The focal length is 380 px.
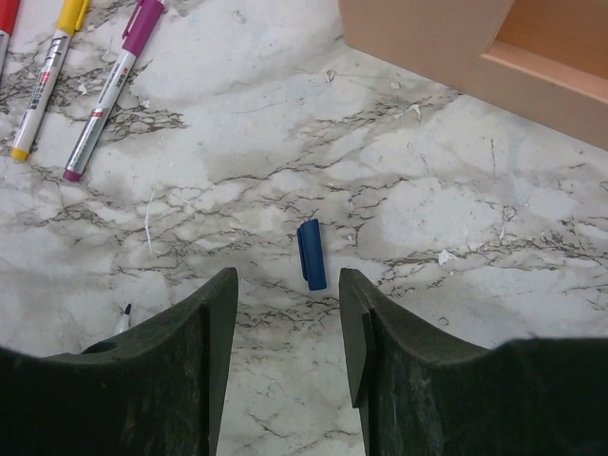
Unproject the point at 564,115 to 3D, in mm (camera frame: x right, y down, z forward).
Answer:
(135, -60, 193)

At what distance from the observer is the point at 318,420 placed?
224 millimetres

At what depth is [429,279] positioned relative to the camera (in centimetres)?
21.7

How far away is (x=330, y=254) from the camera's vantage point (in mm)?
230

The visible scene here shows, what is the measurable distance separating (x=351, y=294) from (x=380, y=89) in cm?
15.7

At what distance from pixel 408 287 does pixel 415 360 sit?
6.60 inches

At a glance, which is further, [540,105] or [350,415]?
[350,415]

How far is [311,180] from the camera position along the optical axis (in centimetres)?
23.6

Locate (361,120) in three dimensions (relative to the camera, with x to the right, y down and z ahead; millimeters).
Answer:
(35, -68, 232)

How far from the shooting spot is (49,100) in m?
0.28

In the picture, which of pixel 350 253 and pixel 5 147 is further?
pixel 5 147

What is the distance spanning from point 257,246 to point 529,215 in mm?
161

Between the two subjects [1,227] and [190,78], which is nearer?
[190,78]

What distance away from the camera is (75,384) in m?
0.05

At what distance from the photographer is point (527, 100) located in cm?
19.7

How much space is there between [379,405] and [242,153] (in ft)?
0.65

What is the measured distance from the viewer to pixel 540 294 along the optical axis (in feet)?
0.67
